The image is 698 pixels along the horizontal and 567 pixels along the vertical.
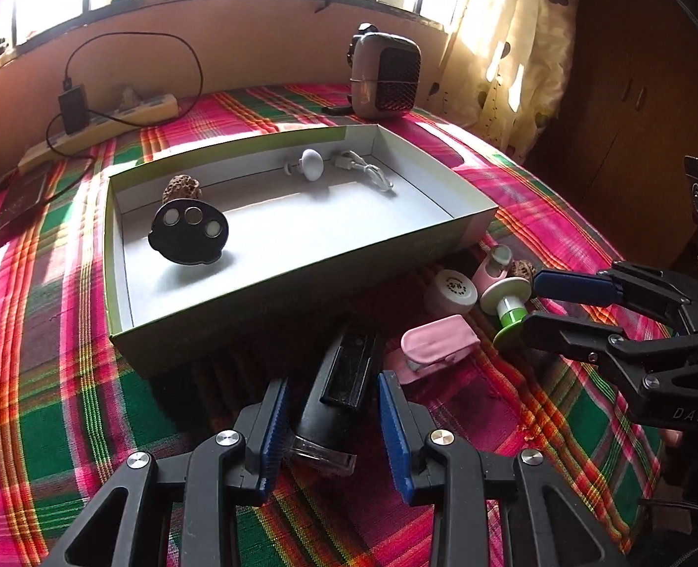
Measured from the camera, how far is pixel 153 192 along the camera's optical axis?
0.187 m

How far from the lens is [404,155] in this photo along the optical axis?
25.9 centimetres

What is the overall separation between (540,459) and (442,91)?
0.896 meters

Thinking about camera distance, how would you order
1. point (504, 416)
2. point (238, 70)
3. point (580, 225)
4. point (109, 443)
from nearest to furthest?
point (109, 443)
point (504, 416)
point (580, 225)
point (238, 70)

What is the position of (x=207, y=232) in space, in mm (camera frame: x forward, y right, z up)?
(160, -80, 30)

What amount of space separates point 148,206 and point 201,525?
218mm

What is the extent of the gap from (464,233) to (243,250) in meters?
0.142

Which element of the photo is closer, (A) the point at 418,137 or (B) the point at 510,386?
(B) the point at 510,386

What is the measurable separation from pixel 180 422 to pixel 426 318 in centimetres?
13.5

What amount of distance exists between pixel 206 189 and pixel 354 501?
0.226 meters

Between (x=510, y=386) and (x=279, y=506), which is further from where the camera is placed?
(x=510, y=386)

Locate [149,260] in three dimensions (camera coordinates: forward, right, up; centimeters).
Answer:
(15.5, -12.0, 1.6)

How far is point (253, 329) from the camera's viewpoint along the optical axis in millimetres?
133

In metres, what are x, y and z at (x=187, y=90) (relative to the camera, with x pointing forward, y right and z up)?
(0.404, -0.277, 0.348)

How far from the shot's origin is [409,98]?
391 mm

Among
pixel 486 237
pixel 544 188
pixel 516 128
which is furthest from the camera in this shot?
pixel 516 128

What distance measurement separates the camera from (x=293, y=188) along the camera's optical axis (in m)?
0.227

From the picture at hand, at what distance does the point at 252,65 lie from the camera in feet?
1.441

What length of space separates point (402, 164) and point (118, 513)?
0.296m

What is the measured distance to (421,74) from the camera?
65.8cm

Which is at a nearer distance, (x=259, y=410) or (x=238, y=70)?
(x=259, y=410)

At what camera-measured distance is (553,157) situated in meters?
0.799

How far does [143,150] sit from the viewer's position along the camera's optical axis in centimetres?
25.4
